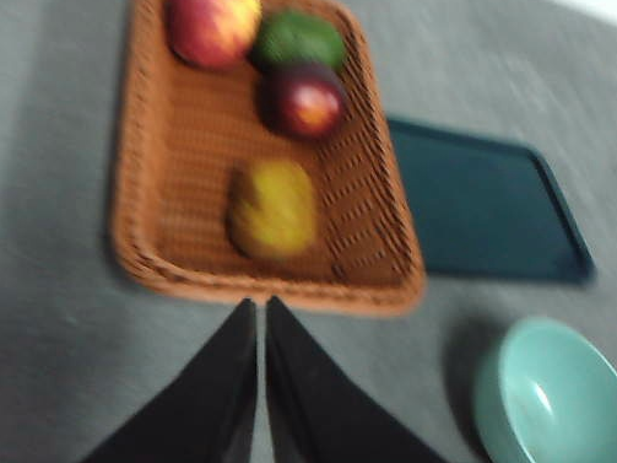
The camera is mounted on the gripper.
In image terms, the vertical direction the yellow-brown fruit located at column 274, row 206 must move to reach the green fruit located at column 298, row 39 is up.
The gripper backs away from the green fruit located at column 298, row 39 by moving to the left.
